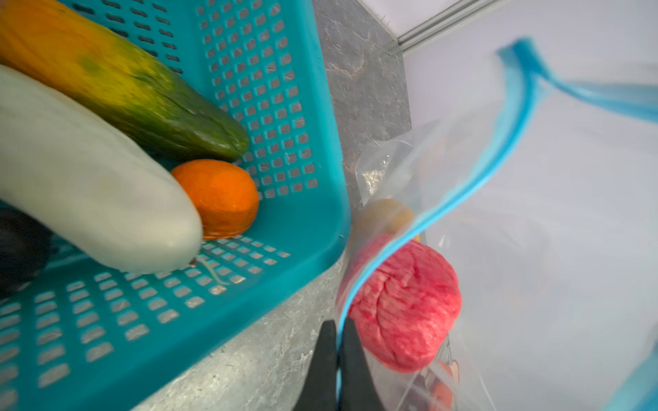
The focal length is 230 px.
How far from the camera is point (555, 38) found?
18.75 inches

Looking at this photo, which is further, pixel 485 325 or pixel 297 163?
pixel 485 325

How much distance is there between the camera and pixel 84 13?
0.148 m

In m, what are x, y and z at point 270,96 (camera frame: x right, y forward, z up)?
(-0.048, 0.177, 0.076)

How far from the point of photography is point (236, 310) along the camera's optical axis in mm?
103

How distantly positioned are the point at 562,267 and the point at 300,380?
59.1 centimetres

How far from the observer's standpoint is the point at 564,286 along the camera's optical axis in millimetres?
500

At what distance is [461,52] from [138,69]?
67.7cm

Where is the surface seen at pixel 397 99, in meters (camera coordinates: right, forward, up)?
(0.152, 0.550, 0.229)

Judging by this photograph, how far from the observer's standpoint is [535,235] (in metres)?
0.522

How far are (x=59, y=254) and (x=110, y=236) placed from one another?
6.7 cm

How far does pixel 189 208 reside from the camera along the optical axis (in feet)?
0.398

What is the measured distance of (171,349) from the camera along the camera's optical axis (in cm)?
8.3

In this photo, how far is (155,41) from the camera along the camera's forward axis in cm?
17.8

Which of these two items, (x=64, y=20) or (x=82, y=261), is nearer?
(x=64, y=20)

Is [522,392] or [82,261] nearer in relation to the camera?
[82,261]

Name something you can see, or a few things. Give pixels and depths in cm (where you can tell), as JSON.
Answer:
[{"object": "orange", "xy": [220, 199], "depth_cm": 14.8}, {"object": "green-and-orange gourd", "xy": [142, 89], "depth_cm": 12.8}, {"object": "white radish", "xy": [89, 178], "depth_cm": 9.9}, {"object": "zipper", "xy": [523, 103]}]

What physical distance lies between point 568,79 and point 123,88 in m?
0.712
